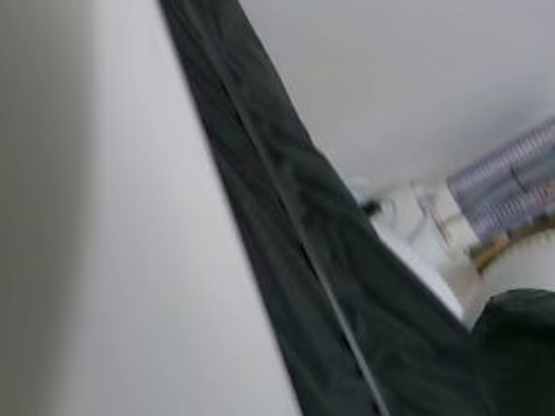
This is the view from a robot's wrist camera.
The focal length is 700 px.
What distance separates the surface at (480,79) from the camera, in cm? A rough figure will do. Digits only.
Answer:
96
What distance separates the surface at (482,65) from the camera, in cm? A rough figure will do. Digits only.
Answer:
93
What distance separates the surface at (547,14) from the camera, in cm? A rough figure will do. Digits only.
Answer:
91
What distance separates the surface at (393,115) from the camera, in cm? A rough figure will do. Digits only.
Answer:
94
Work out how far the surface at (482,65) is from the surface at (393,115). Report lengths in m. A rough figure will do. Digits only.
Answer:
0.12
